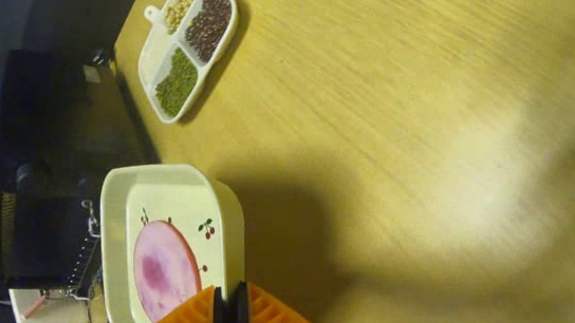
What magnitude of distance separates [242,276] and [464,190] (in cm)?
11.8

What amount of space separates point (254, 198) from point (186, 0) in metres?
0.26

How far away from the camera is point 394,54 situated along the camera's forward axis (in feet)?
0.61

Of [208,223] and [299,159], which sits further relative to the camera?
[299,159]

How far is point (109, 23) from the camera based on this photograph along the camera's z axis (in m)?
0.48

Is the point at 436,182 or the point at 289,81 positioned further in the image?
the point at 289,81

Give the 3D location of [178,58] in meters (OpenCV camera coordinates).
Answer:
(-0.111, -0.123, 0.326)

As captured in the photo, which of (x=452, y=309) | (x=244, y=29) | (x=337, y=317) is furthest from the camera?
(x=244, y=29)

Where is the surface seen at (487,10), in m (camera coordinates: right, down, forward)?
(0.116, -0.090, 0.145)

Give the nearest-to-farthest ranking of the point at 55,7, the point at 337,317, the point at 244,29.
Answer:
the point at 337,317, the point at 244,29, the point at 55,7

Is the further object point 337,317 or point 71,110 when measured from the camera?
point 71,110

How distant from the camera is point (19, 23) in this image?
1.248 ft

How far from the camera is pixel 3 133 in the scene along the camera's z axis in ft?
0.76

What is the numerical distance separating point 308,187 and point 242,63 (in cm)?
13.4

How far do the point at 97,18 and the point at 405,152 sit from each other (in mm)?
545

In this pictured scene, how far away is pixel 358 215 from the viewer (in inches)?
7.78

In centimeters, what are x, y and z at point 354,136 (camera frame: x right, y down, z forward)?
(4.1, -1.7, 20.4)

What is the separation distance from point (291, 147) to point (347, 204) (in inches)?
2.45

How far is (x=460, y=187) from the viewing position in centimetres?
15.9

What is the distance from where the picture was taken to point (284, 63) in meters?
0.24

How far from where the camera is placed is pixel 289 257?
0.23 metres

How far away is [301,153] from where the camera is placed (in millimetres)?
230

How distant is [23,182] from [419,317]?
1.170 feet
